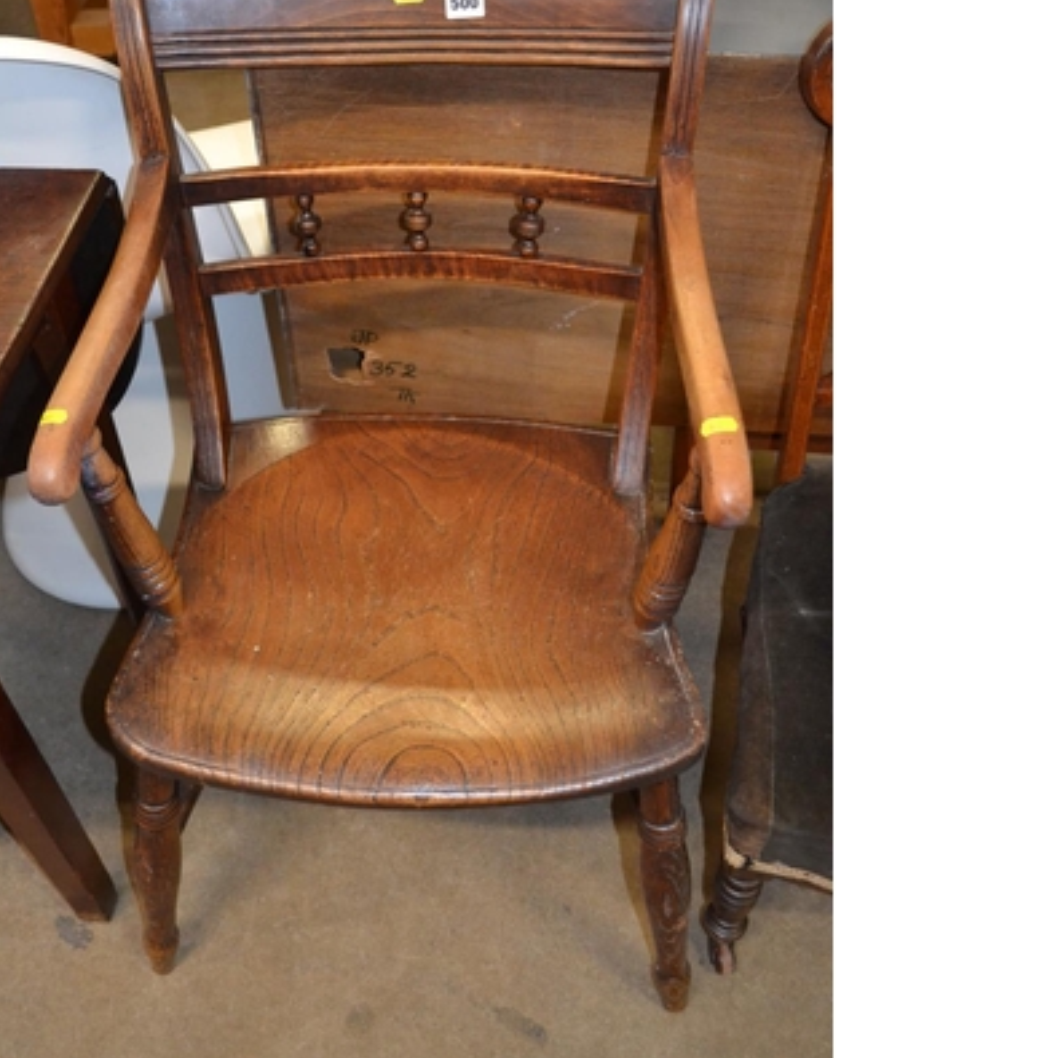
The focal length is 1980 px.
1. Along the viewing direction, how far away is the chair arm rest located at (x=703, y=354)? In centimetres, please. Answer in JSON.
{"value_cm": 146.5}
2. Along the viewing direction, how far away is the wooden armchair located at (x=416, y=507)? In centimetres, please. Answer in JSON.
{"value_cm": 173.7}
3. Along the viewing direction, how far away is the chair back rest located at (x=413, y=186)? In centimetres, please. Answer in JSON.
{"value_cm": 170.5}
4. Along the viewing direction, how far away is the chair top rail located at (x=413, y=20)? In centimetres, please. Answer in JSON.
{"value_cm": 163.8}
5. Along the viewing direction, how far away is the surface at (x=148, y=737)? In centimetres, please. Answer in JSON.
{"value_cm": 157.3}
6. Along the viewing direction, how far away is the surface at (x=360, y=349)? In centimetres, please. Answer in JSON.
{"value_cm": 216.0}
